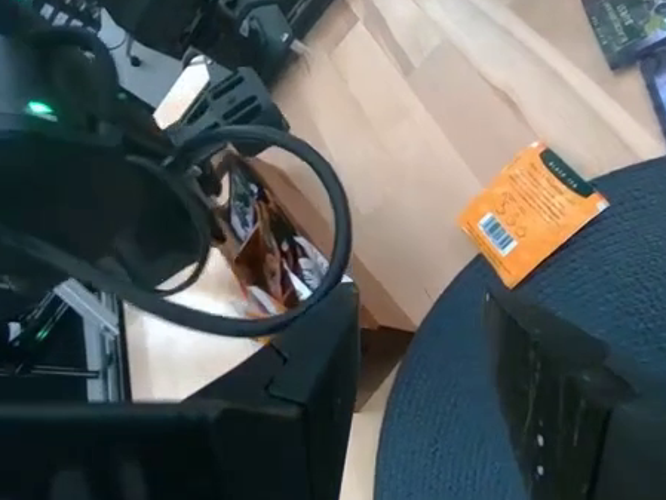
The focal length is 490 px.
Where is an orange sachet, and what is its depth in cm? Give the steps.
Position in the image: (533, 208)
Endpoints: (481, 251), (573, 170)
Apparent size = sqrt((573 - 481)**2 + (251 - 170)**2) = 123 px
Real size ~ 7.4 cm
Depth = focal length * real size / apparent size = 490 * 7.4 / 123 = 29.5 cm
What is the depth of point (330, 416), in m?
0.078
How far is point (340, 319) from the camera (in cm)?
8.7
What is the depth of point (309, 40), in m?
0.515
